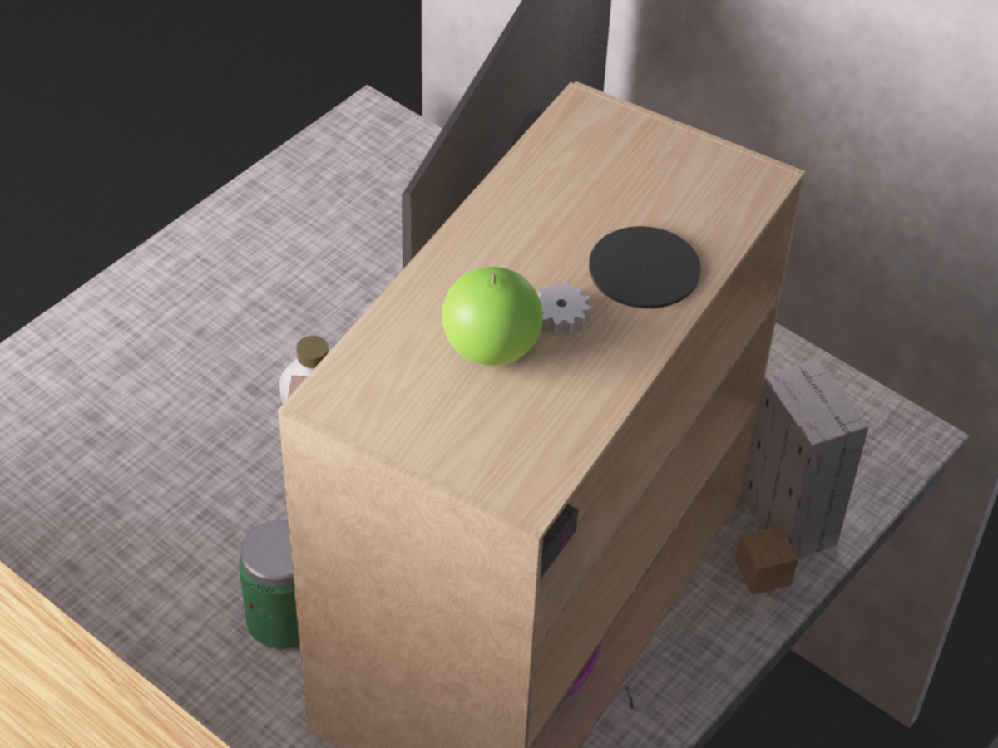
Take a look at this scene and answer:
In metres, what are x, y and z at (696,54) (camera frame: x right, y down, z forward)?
(0.214, -0.347, 2.063)

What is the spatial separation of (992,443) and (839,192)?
0.334 m

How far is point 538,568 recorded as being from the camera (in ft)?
4.377

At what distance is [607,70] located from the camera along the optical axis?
217.3cm

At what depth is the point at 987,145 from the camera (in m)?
1.868

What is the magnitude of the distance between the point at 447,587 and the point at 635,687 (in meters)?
0.390

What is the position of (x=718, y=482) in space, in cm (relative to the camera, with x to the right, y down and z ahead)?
(21.7, 10.7, 188.1)

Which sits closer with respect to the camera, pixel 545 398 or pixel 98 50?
pixel 545 398

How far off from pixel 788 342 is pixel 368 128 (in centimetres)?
57.1

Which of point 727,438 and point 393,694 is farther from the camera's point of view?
point 727,438

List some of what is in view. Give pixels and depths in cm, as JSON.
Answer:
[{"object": "gear", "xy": [564, 308], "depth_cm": 143.5}, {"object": "jar", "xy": [269, 585], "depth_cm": 168.2}]

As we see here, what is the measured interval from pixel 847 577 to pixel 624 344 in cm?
52.6

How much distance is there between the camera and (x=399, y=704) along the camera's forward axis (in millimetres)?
1573

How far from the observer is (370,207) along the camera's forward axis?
215.7cm

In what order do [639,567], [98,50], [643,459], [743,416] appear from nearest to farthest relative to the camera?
[643,459] < [639,567] < [743,416] < [98,50]

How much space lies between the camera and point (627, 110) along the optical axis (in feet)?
5.281

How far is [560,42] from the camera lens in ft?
6.177

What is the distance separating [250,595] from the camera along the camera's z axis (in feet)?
5.590
